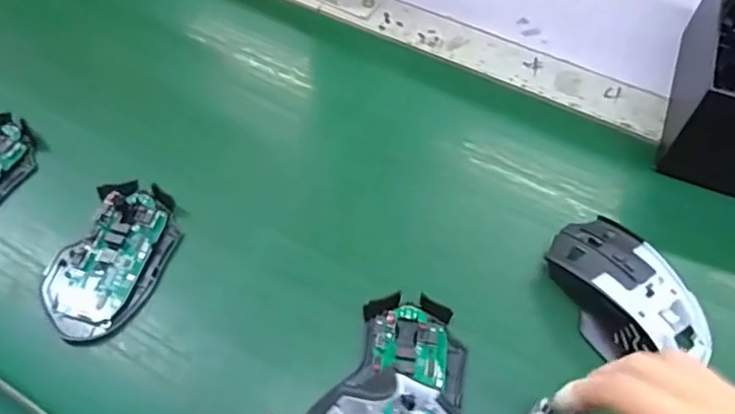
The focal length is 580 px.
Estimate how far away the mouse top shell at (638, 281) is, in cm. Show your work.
Endpoints: (594, 219), (708, 364)
Physical size ≈ 12.0 cm
Apparent size = √((708 - 594)² + (364 - 219)²) = 184 px
Depth = focal length · physical size / apparent size = 580 · 12.0 / 184 = 37.8 cm
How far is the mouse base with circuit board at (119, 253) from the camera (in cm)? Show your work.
Endpoints: (159, 186), (61, 338)
Physical size ≈ 12.5 cm
Apparent size = √((159 - 61)² + (338 - 186)²) = 181 px
Depth = focal length · physical size / apparent size = 580 · 12.5 / 181 = 40.1 cm
